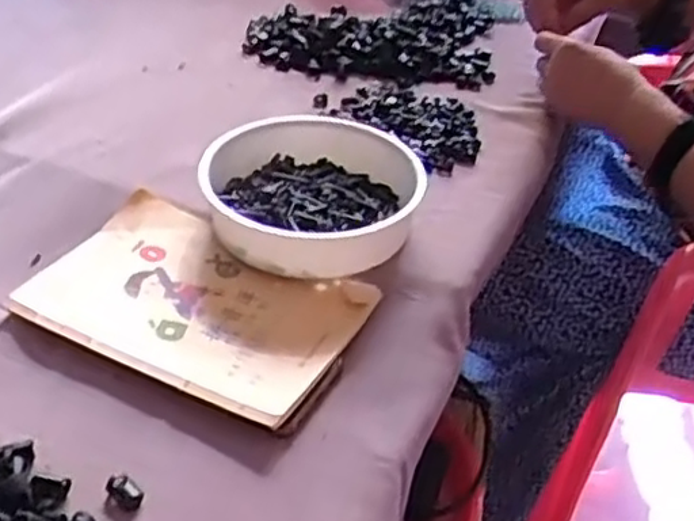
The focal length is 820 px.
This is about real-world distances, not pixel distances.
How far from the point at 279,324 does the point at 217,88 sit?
37.3 cm

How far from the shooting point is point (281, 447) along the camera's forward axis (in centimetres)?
48.4

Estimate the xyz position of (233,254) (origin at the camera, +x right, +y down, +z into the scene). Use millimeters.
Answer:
(-81, -4, 597)

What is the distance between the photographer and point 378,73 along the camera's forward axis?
0.87 m

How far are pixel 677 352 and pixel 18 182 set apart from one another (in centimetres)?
63.5

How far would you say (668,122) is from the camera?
28.88 inches

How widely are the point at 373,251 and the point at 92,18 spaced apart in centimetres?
51.3

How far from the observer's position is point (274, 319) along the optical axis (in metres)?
0.57

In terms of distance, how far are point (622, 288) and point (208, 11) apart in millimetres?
587

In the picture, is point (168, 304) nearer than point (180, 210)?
Yes

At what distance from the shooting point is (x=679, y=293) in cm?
76.2

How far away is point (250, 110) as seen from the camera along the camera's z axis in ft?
2.71

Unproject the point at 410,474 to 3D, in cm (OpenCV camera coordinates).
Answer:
(3.9, 13.1, 50.5)

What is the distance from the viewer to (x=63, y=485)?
0.45 metres

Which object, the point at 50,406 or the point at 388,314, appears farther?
the point at 388,314

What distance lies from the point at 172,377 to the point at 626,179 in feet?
2.04

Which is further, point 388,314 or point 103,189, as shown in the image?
point 103,189

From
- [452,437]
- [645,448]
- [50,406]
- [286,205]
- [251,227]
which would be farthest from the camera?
[645,448]

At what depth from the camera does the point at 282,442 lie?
0.48 m

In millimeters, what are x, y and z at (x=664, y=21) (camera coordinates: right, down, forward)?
(391, -294, 1000)

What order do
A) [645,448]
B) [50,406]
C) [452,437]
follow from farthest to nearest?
[645,448] > [452,437] > [50,406]

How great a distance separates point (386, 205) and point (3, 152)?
0.32 meters

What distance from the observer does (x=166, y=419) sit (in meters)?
0.50
